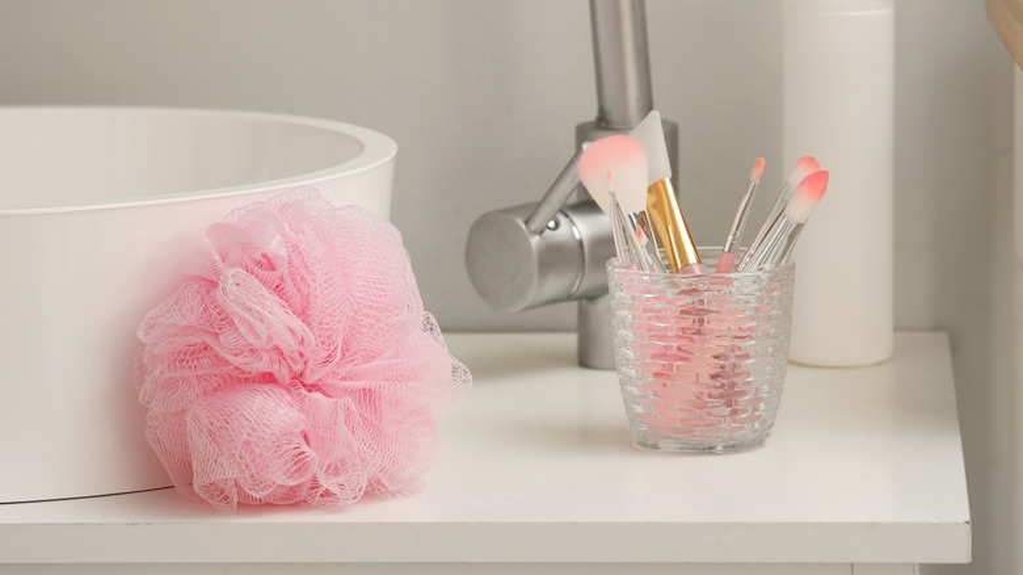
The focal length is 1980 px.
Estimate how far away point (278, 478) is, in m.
0.797
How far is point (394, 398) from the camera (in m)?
0.814
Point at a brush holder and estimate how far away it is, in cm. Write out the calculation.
Position in the image: (702, 353)
Opposite edges: (697, 450), (707, 248)
Apparent size = √((707 - 697)² + (450 - 248)²) = 202 px
True size ≈ 8.8 cm
Depth = focal length · true size / apparent size = 1980 · 8.8 / 202 = 86.3 cm
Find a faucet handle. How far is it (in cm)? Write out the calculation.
Position in the image: (539, 256)
Opposite edges: (466, 265), (613, 246)
Apparent size = √((613 - 466)² + (265 - 246)²) = 148 px
True size ≈ 7.4 cm
Depth = focal length · true size / apparent size = 1980 · 7.4 / 148 = 99.0 cm
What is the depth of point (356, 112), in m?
1.159
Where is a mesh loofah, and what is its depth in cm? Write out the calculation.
Position in the image: (295, 360)
Opposite edges: (203, 499), (387, 223)
Apparent size = √((387 - 203)² + (499 - 223)²) = 332 px
True size ≈ 13.4 cm
Depth = focal length · true size / apparent size = 1980 · 13.4 / 332 = 79.9 cm
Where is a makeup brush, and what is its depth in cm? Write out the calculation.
Position in the image: (665, 198)
Opposite edges: (647, 114), (685, 271)
Apparent size = √((685 - 647)² + (271 - 114)²) = 162 px
True size ≈ 7.2 cm
Depth = focal length · true size / apparent size = 1980 · 7.2 / 162 = 88.0 cm
